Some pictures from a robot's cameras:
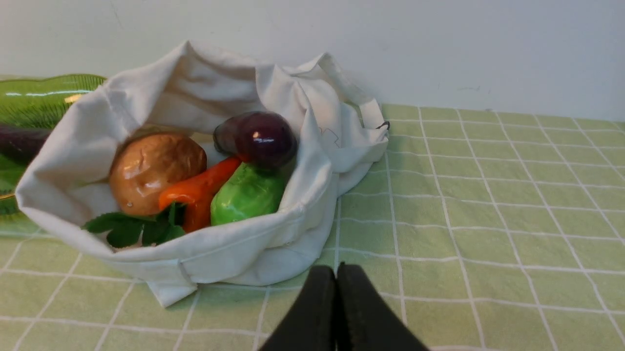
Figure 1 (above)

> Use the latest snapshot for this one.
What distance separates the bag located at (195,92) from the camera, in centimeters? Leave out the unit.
36.0
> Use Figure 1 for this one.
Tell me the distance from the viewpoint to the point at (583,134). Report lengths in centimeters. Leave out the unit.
54.3
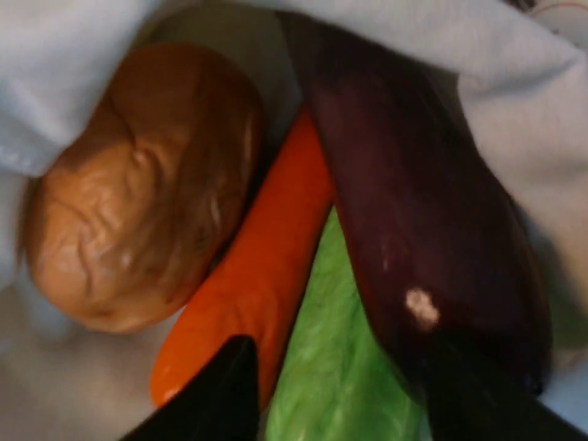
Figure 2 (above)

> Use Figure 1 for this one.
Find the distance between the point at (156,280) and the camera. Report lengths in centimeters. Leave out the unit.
27.4
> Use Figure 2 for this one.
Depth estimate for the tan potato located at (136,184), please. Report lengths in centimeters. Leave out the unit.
16.5
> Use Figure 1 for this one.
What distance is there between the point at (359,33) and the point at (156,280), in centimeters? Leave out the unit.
37.9
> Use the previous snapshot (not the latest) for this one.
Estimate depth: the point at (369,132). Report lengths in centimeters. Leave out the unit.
47.0
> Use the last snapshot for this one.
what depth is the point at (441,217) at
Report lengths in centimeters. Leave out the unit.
11.7
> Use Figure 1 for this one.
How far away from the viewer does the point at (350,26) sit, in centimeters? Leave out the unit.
52.5
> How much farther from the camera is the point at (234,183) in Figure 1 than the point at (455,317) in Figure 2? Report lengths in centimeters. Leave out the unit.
21.6
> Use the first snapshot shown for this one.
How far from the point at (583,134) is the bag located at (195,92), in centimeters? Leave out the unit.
46.0
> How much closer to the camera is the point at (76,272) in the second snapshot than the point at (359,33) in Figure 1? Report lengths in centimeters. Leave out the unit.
36.3
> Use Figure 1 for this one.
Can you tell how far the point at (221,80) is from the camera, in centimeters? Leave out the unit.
36.2
